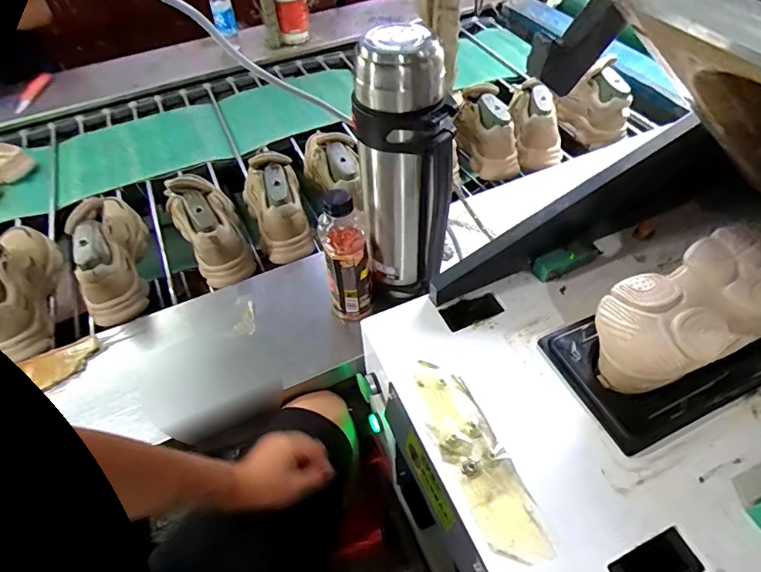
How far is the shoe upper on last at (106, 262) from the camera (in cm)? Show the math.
Opposite edges: (94, 196), (123, 323)
Physical size parallel to the image plane ≈ 23.4 cm
Size in the image = √((123 − 94)² + (323 − 196)²) = 130 px
Focal length ≈ 460 px
Depth = focal length × physical size ÷ size in the image = 460 × 23.4 ÷ 130 = 82.8 cm
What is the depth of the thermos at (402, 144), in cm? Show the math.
Opposite edges: (402, 22), (402, 299)
Physical size parallel to the image plane ≈ 37.2 cm
Size in the image = 299 − 22 = 277 px
Depth = focal length × physical size ÷ size in the image = 460 × 37.2 ÷ 277 = 61.8 cm
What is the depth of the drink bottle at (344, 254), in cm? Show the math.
Opposite edges: (329, 190), (359, 319)
Physical size parallel to the image plane ≈ 19.6 cm
Size in the image = √((359 − 329)² + (319 − 190)²) = 132 px
Depth = focal length × physical size ÷ size in the image = 460 × 19.6 ÷ 132 = 68.3 cm
